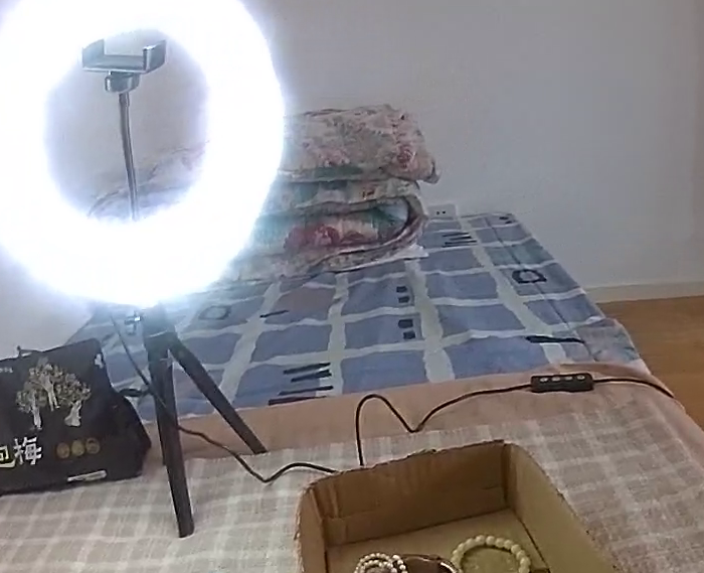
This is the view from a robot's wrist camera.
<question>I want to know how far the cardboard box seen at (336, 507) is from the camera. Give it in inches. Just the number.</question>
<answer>17.7</answer>
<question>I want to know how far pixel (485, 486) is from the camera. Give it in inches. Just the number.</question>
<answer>17.9</answer>
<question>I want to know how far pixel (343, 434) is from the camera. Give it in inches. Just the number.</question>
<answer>24.5</answer>
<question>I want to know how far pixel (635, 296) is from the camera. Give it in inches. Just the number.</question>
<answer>69.4</answer>
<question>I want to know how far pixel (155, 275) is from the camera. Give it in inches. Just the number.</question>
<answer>19.8</answer>
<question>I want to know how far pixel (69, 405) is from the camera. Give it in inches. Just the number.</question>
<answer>23.5</answer>
